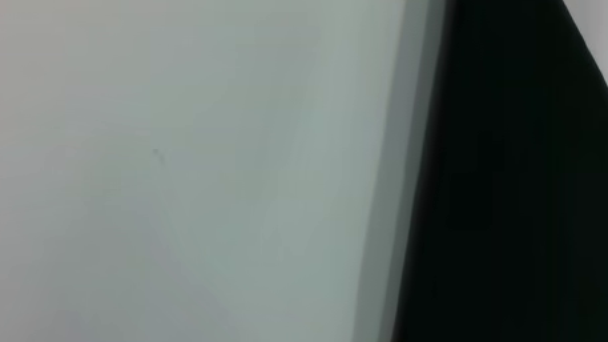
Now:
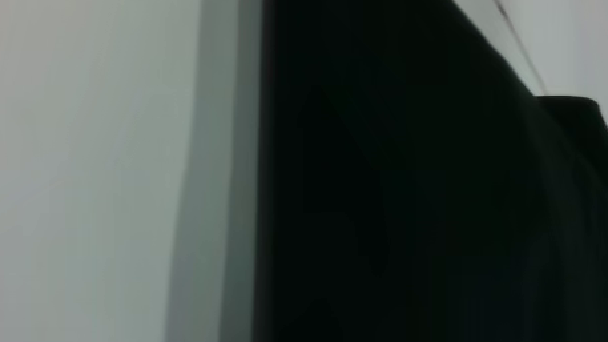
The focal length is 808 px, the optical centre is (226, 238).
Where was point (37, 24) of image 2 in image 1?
[188, 67]
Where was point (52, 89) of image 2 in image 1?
[192, 137]
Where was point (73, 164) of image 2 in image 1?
[200, 218]
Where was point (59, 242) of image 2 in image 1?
[176, 300]
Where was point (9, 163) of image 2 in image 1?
[142, 207]
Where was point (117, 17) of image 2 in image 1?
[259, 74]
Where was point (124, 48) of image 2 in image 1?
[261, 106]
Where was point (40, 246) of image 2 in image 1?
[158, 302]
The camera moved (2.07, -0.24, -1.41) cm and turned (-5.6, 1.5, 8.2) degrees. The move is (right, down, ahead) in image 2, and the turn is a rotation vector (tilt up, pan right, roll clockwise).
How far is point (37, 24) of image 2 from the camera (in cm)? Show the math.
Match in image 1: (188, 67)
Lens distortion: small
Corrected for the turn = (188, 67) rotated by (5.6, -1.5, -8.2) degrees = (135, -9)
Disparity in x = 135 - 37 = 98 px
Pixels from centre = 135 - 226 = -91 px
Depth = (focal length * move right - pixels from centre * move ahead) / disparity = (808 * 2.07 - (-91) * (-1.41)) / 98 = (1672.56 - 128.31) / 98 = 1544.25 / 98 = 15.8 cm
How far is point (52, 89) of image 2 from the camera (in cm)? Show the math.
Match in image 1: (192, 137)
Lens distortion: small
Corrected for the turn = (192, 137) rotated by (5.6, -1.5, -8.2) degrees = (150, 63)
Disparity in x = 150 - 52 = 98 px
Pixels from centre = 150 - 226 = -76 px
Depth = (focal length * move right - pixels from centre * move ahead) / disparity = (808 * 2.07 - (-76) * (-1.41)) / 98 = (1672.56 - 107.16) / 98 = 1565.4 / 98 = 16.0 cm
